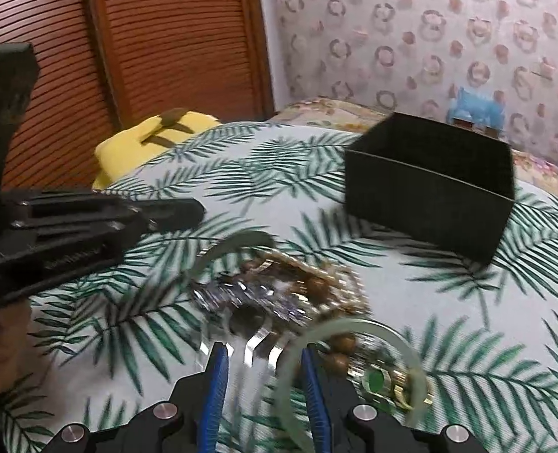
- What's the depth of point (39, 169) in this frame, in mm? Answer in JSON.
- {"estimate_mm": 655}
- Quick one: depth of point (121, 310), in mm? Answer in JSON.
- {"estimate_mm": 187}
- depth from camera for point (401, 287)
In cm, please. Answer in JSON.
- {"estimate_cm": 18.0}
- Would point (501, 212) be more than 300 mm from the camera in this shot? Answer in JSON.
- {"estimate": false}
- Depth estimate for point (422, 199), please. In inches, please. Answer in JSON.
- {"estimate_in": 7.7}
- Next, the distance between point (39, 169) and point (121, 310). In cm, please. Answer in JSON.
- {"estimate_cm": 75.6}
